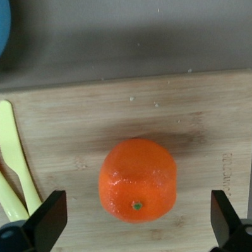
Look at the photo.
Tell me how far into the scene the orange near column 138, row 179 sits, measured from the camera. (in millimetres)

196

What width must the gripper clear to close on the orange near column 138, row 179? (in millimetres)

67

